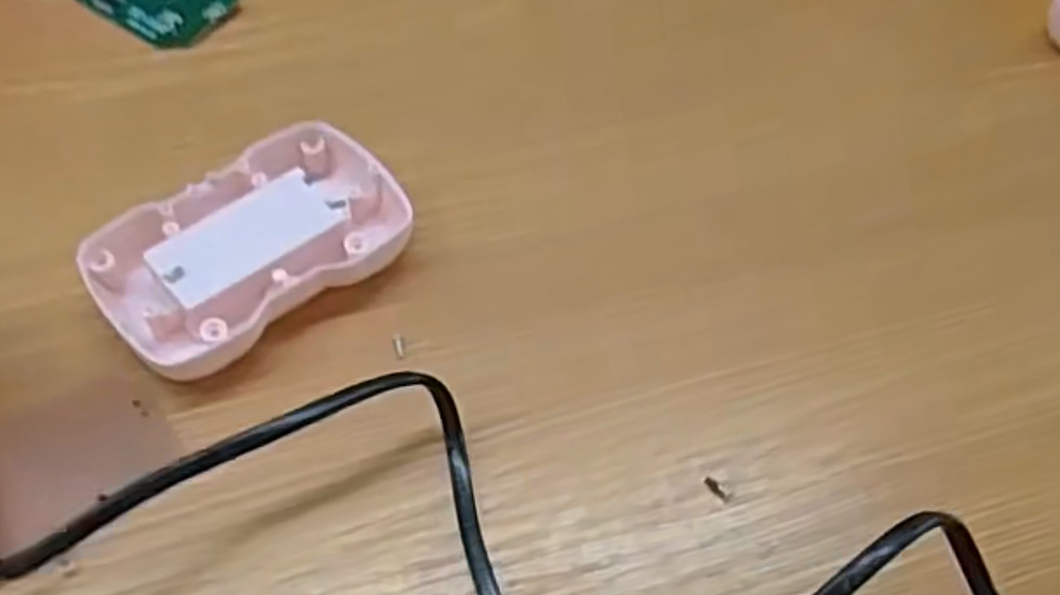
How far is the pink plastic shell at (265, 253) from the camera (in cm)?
29.2
